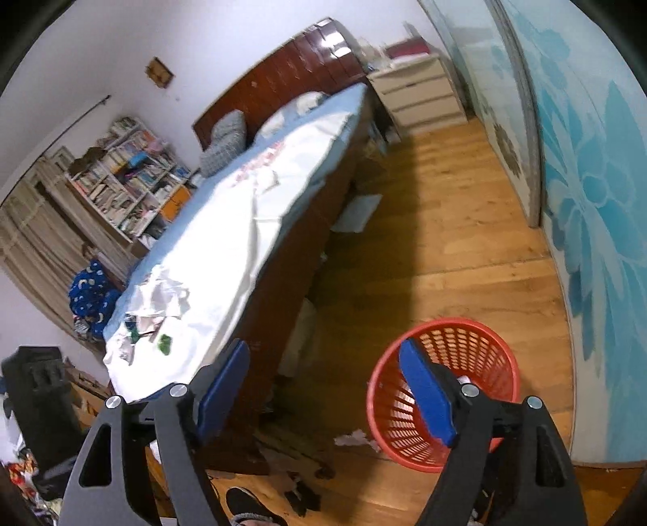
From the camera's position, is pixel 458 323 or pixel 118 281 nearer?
pixel 458 323

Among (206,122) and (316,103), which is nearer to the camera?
(316,103)

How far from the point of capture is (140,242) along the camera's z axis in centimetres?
193.2

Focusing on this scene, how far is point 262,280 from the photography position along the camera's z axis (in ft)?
1.432

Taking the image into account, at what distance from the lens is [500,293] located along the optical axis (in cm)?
59.4

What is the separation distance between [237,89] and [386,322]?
2218 mm

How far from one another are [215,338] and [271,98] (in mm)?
2000

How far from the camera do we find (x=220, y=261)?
0.452m

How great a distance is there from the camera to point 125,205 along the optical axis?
1.939 meters

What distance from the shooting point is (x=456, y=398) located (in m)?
0.073

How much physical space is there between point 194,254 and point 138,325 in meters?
0.370

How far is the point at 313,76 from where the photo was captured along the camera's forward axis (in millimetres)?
1383

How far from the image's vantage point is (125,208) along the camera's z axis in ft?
6.345

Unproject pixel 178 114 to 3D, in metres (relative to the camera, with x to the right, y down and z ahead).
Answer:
(-1.645, -1.816, 1.973)

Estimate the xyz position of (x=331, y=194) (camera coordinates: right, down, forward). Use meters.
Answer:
(0.018, -0.239, 0.692)

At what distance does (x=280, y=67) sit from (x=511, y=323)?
7.031 feet

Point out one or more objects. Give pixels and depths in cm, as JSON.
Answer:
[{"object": "white scrap", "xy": [356, 439], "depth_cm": 56.6}, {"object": "basket", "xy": [485, 356], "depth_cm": 38.7}, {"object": "flat white sheet", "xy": [358, 213], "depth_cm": 119.8}, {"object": "bookshelf", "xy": [129, 182], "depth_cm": 197.2}, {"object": "green scrap", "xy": [163, 344], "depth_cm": 35.6}, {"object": "bed", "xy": [250, 227], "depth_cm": 47.4}]

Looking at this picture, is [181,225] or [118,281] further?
[118,281]
